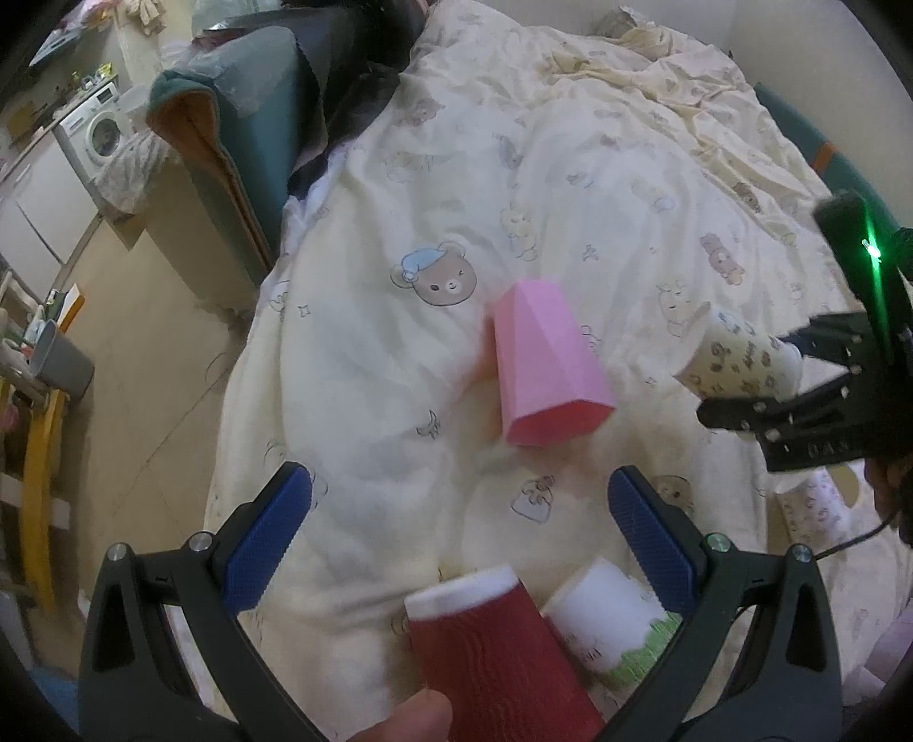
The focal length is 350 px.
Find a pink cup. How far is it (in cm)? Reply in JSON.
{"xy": [556, 395], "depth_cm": 17.0}
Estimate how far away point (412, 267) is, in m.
0.23
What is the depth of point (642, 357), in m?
0.25
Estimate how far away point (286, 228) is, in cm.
27.1
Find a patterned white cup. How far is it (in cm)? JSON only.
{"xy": [727, 357], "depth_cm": 14.6}
